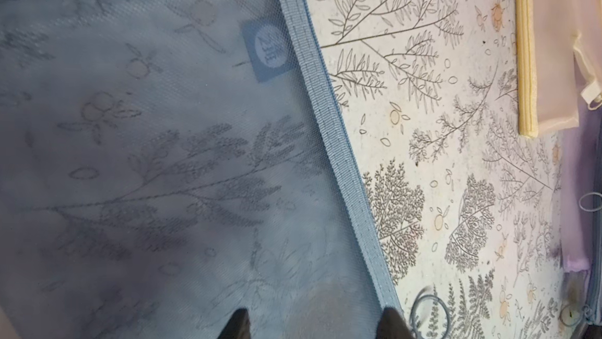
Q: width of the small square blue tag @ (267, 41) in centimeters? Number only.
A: 1.8
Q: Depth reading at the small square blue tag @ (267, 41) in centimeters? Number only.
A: 13.3
